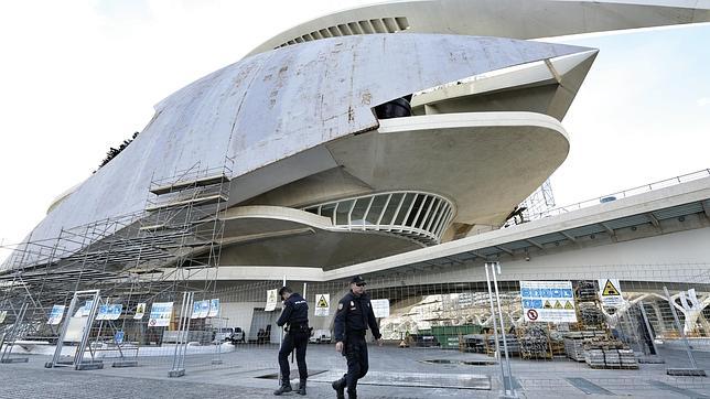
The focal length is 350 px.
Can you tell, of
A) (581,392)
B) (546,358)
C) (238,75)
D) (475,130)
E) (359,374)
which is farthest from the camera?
(238,75)

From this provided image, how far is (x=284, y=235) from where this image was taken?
69.2 ft

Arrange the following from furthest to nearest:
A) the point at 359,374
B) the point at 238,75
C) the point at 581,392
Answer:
the point at 238,75 → the point at 581,392 → the point at 359,374

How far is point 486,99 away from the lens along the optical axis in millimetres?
22969

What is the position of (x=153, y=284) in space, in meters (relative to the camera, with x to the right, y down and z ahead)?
(-10.77, 4.57, 18.91)

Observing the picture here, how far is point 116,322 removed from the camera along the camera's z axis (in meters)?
17.4

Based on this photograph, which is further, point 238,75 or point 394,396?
point 238,75

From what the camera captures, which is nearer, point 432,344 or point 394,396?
point 394,396

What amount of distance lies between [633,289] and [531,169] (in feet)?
32.9

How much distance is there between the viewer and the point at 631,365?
23.6 ft

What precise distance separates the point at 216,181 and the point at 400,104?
11609 millimetres

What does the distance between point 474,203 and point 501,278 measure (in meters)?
9.98

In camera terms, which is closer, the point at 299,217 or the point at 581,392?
the point at 581,392

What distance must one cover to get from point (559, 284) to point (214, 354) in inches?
456

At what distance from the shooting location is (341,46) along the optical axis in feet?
70.6

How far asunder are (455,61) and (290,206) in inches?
486

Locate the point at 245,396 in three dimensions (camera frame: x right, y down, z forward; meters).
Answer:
(-1.36, 2.45, 4.39)

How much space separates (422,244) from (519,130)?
9.50m

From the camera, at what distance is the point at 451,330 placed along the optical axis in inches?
681

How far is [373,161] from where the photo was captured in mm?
18312

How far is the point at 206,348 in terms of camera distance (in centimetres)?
1365

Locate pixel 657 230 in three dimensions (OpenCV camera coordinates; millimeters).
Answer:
(10104, 1049, 11797)

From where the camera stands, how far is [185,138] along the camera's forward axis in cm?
2133
